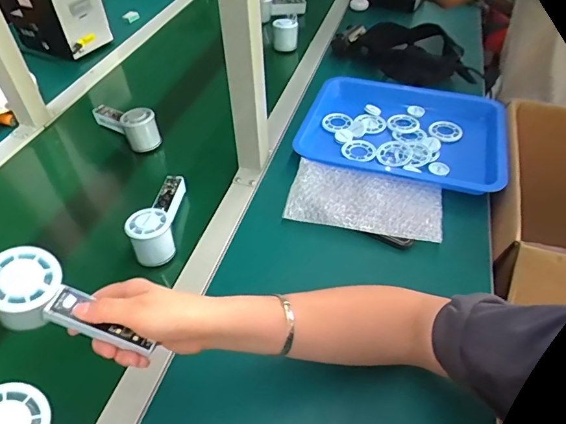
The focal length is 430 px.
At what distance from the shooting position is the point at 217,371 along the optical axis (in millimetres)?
448

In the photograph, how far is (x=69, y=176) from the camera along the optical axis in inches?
36.35

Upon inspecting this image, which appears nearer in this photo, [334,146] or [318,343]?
[318,343]

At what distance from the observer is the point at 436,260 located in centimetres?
60.7

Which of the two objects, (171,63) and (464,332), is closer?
(464,332)

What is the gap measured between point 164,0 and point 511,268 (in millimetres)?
1158

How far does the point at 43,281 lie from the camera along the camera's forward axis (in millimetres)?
369

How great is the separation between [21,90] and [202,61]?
30.84 inches

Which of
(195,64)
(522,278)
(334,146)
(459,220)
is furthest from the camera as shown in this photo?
(195,64)

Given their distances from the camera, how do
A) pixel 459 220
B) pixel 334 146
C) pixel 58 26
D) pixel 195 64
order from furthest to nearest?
1. pixel 195 64
2. pixel 58 26
3. pixel 334 146
4. pixel 459 220

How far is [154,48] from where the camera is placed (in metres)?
1.577

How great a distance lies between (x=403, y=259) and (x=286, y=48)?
0.643 metres

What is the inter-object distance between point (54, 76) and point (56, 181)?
234 mm

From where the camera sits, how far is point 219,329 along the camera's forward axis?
1.253 feet

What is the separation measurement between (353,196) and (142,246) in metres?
0.310

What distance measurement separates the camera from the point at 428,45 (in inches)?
44.50

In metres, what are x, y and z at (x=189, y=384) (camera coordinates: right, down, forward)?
(-0.096, 0.176, 0.443)

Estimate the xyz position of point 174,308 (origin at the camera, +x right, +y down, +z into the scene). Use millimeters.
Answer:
(-93, 83, 372)

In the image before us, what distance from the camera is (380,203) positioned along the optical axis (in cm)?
64.0

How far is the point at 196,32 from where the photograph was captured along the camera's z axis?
1.382 m

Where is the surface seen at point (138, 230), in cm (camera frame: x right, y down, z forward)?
(-18.3, 2.3, 55.0)

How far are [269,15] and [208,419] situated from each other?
1009mm

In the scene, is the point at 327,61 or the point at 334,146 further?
the point at 327,61
